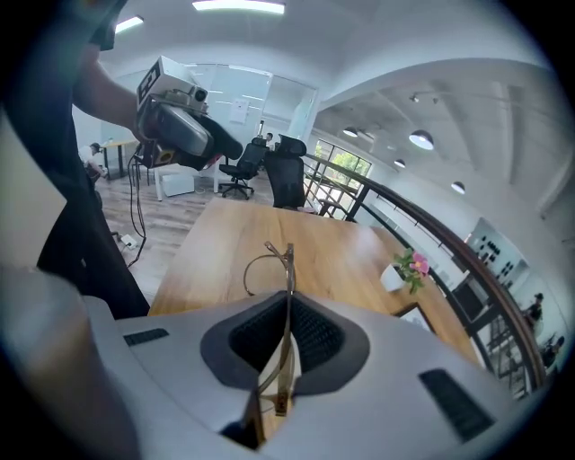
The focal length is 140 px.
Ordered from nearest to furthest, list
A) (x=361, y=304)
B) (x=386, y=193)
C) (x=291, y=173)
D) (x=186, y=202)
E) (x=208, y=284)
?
1. (x=208, y=284)
2. (x=361, y=304)
3. (x=386, y=193)
4. (x=291, y=173)
5. (x=186, y=202)

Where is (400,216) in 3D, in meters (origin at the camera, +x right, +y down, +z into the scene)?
(4.986, -0.520, 5.089)

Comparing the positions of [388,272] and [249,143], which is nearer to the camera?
[388,272]

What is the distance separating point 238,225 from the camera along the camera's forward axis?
1.318 ft

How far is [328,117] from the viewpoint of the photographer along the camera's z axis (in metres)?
4.207

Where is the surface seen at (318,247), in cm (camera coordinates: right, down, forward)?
(9.4, 6.4, 42.5)

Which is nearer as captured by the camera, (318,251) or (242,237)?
(242,237)

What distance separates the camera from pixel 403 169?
474.7cm

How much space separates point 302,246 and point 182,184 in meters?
2.296

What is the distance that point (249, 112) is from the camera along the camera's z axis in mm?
2127

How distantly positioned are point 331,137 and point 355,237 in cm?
583.2

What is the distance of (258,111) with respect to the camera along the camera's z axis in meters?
2.150

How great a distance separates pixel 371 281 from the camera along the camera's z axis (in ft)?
1.175

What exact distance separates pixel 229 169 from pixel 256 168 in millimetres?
456

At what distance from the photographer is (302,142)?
1.114 m

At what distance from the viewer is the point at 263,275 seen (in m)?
0.288

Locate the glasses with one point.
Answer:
(269, 260)

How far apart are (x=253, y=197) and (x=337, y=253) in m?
2.266
